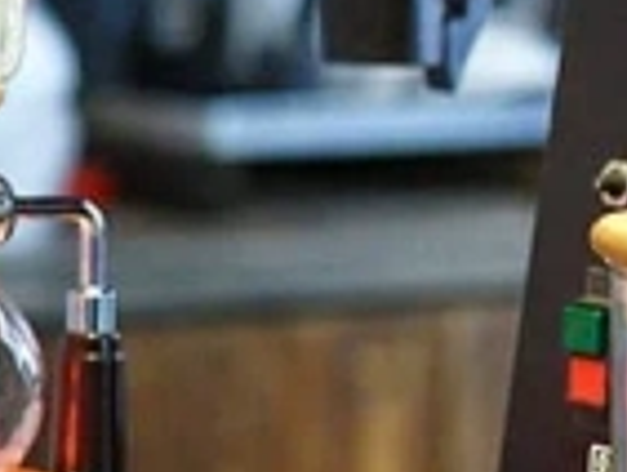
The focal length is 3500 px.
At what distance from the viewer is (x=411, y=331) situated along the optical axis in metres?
3.24

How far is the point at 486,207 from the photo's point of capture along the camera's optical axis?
3.61m

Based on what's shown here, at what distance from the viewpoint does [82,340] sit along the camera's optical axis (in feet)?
4.01

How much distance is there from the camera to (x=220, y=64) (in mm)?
3645

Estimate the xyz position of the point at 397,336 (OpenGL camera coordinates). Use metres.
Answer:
(0.08, -0.09, -3.24)

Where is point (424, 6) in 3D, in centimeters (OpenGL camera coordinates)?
(5, 10, -157)

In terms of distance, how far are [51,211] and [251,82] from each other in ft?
8.01

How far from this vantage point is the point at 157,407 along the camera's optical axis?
3084 mm

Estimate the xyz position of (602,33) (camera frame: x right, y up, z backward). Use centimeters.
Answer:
(10, 7, -129)

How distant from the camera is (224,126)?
349 centimetres

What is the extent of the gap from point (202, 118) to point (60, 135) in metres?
0.28

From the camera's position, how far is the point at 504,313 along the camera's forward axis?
333cm

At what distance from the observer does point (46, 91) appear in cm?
319

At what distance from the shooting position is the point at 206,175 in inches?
138
